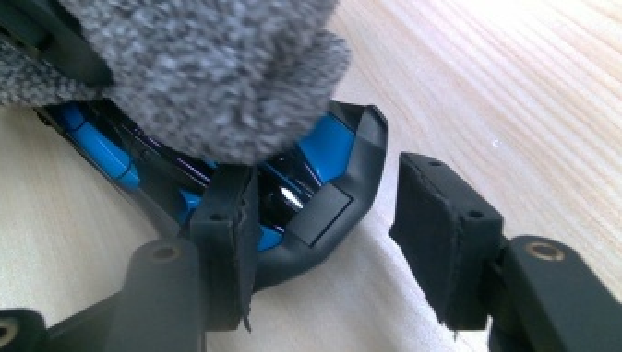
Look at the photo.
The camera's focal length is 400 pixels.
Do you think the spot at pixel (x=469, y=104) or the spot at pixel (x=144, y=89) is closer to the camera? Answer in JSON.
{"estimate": "spot at pixel (x=144, y=89)"}

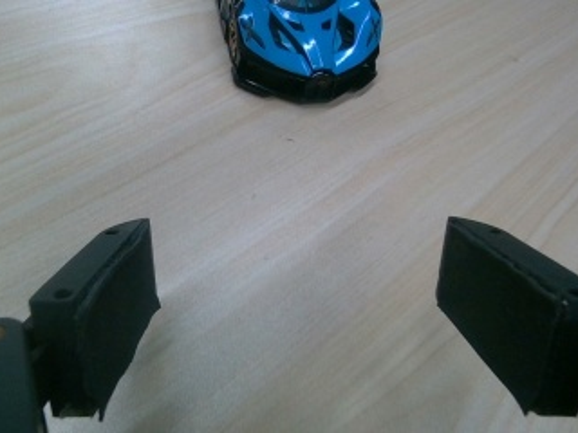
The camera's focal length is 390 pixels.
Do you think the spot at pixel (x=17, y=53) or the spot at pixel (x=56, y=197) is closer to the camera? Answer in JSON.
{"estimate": "spot at pixel (x=56, y=197)"}

